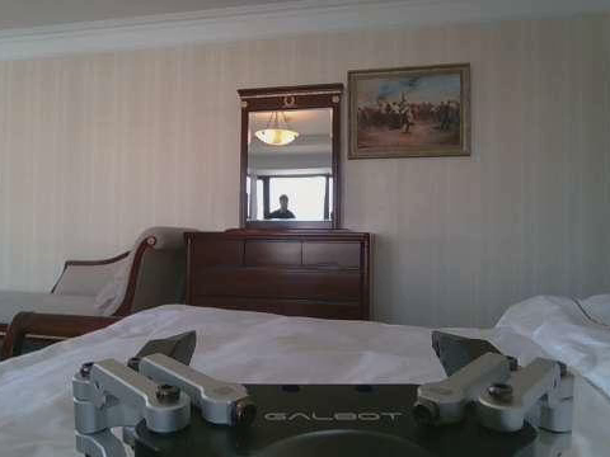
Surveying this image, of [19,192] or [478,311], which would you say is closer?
[478,311]

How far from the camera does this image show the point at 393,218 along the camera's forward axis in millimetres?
3320

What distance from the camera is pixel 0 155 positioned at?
391.6 centimetres

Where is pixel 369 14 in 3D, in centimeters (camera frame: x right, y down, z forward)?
(43.5, -145.5, 337.2)

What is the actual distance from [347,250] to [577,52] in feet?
6.267

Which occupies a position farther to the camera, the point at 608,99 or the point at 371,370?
the point at 608,99

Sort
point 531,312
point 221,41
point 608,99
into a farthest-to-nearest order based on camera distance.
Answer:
point 221,41 > point 608,99 > point 531,312

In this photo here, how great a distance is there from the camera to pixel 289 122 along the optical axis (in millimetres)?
3423

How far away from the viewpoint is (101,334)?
3.812ft

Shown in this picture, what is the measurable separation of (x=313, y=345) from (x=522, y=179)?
2601 mm

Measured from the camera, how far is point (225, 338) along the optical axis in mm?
1077

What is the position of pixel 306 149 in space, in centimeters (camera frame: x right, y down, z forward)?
(1.2, -54.3, 340.0)

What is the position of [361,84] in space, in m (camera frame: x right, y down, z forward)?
(0.381, -0.976, 3.367)

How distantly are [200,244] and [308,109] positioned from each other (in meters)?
1.175

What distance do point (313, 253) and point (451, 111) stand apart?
1.322 m

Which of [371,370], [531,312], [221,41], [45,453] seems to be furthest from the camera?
[221,41]

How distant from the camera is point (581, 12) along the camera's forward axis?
122.52 inches

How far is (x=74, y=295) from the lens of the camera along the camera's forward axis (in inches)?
142.04

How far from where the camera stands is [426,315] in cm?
326.5

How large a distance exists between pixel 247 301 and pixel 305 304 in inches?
14.18

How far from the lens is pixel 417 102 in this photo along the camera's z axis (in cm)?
329.4

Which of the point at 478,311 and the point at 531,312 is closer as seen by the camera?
the point at 531,312

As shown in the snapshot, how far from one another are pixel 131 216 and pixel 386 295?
1.951 m
